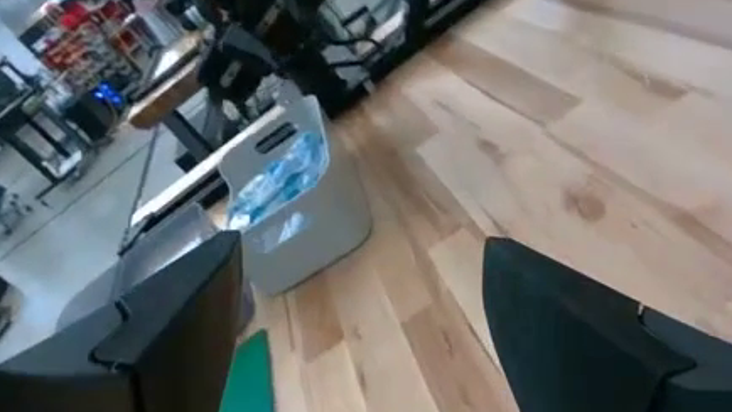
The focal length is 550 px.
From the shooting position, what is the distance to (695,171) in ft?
1.167

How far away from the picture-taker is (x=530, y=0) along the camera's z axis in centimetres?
65.1

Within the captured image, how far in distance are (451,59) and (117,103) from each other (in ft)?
15.607

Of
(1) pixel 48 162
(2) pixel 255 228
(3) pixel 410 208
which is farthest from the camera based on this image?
(1) pixel 48 162

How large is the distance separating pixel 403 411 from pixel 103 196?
457.8cm

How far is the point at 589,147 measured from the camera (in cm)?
42.4

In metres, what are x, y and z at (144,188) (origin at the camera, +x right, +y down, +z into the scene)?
(-1.623, -0.128, 3.869)

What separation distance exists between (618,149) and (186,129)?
1.582 metres

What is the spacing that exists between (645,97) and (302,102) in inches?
13.36

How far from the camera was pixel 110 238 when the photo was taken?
3.506 m

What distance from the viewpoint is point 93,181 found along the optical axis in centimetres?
490.4

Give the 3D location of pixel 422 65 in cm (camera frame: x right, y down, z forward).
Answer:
(7.1, -18.1, 69.9)

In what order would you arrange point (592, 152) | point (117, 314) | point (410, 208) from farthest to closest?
point (410, 208) → point (592, 152) → point (117, 314)

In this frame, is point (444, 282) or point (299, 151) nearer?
point (444, 282)

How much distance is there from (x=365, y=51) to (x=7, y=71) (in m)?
4.837

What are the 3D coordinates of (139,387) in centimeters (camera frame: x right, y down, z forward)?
(-2.5, 2.0, 6.0)

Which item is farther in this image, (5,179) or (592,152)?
(5,179)

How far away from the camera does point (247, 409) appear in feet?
1.402

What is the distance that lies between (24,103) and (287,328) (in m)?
5.073

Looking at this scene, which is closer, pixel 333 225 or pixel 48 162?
pixel 333 225

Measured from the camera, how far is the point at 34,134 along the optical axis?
4.621 m

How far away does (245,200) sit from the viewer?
0.475 meters

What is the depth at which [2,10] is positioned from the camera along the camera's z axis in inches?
165.02
